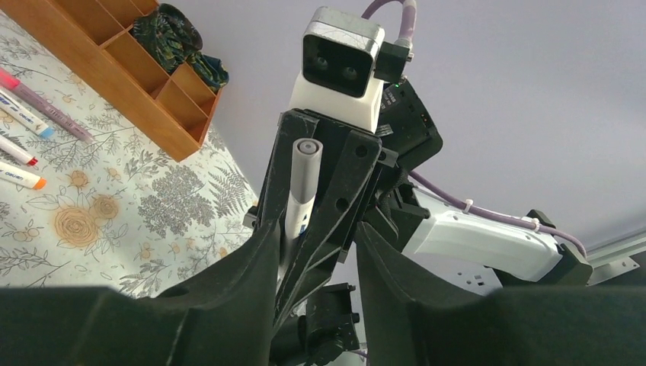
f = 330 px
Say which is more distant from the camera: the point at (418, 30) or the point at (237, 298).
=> point at (418, 30)
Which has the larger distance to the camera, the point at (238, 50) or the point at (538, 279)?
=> point at (238, 50)
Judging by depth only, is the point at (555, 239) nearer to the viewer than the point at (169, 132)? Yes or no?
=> yes
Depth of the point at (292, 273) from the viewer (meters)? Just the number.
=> 0.171
